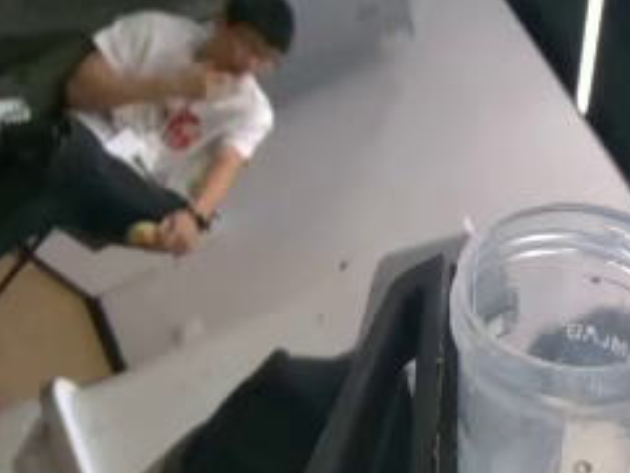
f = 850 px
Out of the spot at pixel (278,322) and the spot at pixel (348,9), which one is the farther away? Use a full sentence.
Of the pair the spot at pixel (278,322) and the spot at pixel (348,9), the one farther out is the spot at pixel (348,9).
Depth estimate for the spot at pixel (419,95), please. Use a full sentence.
Seen from the camera, the spot at pixel (419,95) lies at a depth of 12.4 feet.
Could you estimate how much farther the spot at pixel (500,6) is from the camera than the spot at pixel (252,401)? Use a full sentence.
With the spot at pixel (252,401) set to zero depth, the spot at pixel (500,6) sits at 10.0 feet.
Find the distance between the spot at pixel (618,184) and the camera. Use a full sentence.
The scene depth at the spot at pixel (618,184) is 11.1 feet.
